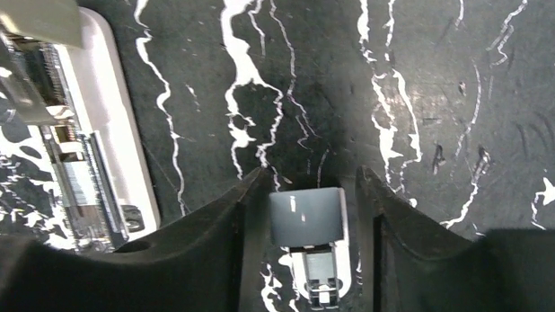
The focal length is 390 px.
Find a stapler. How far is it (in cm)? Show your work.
Position in the image: (65, 62)
Edge pixels: (14, 107), (114, 45)
Span in pixels = √((114 - 14)² + (107 - 45)²) = 118 px
Actual span ≈ 4.1 cm
Distance = focal length × actual span / span in pixels = 390 × 4.1 / 118 = 13.6 cm
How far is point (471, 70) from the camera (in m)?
0.166
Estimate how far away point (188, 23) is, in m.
0.155
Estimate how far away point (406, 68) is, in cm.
16.4
